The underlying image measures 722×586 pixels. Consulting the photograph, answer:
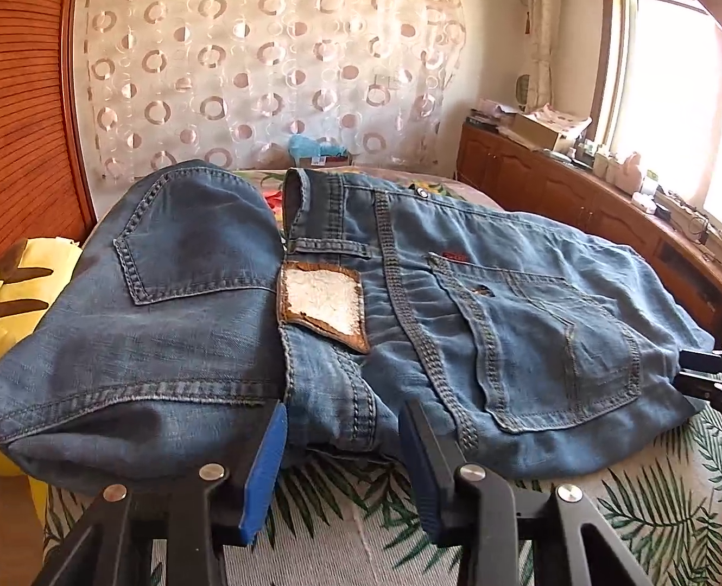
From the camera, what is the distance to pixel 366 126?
6.073 feet

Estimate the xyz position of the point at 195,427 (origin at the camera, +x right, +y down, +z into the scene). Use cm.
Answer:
(-6.2, 5.0, 10.8)

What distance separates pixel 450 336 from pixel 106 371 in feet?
0.56

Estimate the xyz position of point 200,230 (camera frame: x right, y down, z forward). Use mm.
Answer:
(-109, -45, 209)

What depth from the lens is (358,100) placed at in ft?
5.74

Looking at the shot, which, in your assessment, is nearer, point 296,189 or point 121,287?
point 121,287

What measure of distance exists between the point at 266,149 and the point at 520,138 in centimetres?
146.1

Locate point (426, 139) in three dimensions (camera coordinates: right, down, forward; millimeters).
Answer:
(428, -1001, 1989)

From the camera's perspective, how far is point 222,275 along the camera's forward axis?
0.583 feet

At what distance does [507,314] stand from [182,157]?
1936 mm

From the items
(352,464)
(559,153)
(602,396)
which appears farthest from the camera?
(559,153)

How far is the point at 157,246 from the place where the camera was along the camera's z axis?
0.20 meters

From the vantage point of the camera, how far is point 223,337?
14.0cm

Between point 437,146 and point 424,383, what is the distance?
7.226 ft

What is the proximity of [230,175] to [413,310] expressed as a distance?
7.57 inches

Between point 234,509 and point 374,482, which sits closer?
point 234,509

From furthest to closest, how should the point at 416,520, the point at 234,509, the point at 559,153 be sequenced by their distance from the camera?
the point at 559,153, the point at 416,520, the point at 234,509

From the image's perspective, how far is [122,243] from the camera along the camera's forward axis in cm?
18.6

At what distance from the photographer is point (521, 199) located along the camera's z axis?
167.5 cm

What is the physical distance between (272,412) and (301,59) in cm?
196.2

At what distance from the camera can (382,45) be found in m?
1.56

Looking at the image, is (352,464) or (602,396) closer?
(352,464)

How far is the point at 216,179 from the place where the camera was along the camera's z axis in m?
0.25
